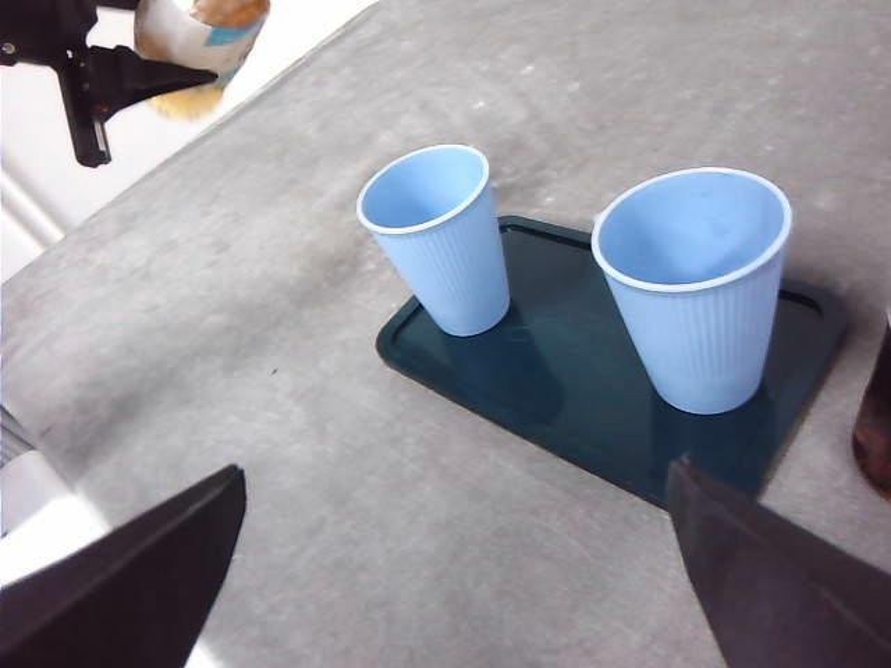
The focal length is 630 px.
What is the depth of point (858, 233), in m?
0.388
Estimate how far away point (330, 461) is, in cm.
40.5
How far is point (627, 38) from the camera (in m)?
0.649
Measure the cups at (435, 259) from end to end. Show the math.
Real size ≈ 12.1 cm
Endpoints: (416, 152), (449, 332)
Size in the image = √((449 − 416)² + (332 − 152)²) = 183 px
